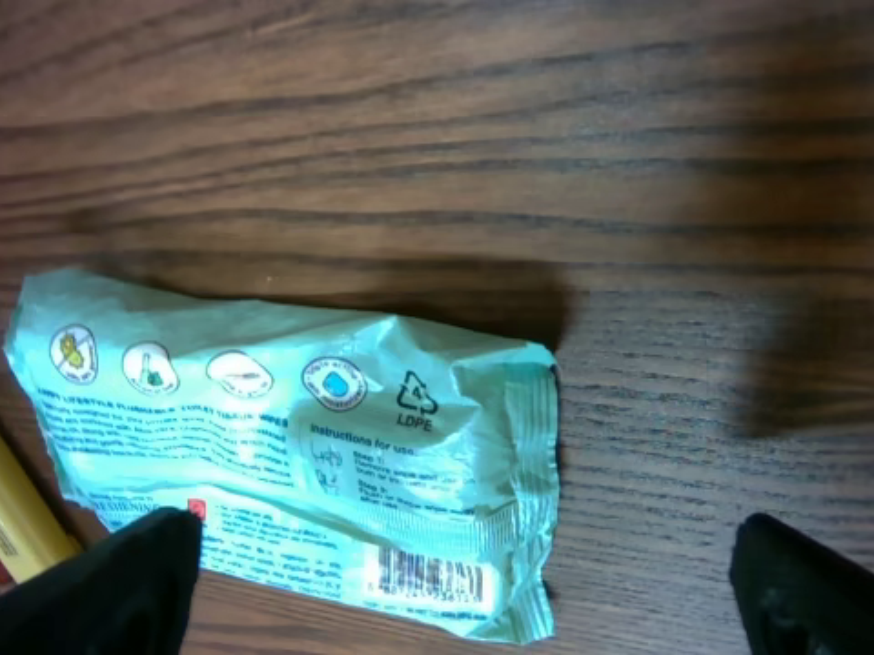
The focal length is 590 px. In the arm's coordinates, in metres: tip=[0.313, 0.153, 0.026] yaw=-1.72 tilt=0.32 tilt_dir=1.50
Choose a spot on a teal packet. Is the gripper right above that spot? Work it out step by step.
Teal packet: pixel (346, 430)
Going straight down, the gripper lands at: (501, 465)
Error right in the image ≈ -0.029 m
Error up in the image ≈ 0.004 m
Image right, in the arm's axes = (cos(yaw), sin(yaw)) = (cos(-1.72), sin(-1.72)) = (-0.149, -0.989)
Image up, in the arm's axes = (-sin(yaw), cos(yaw)) = (0.989, -0.149)
Move = error right × image right + error up × image up = -0.029 × (-0.149, -0.989) + 0.004 × (0.989, -0.149) = (0.008, 0.028) m
Target = tip + move = (0.313, 0.153) + (0.008, 0.028) = (0.321, 0.181) m
Length of the move = √(0.008² + 0.028²) = 0.029 m
Lined up (within 0.02 m)? 0.029 ≥ 0.02, so no
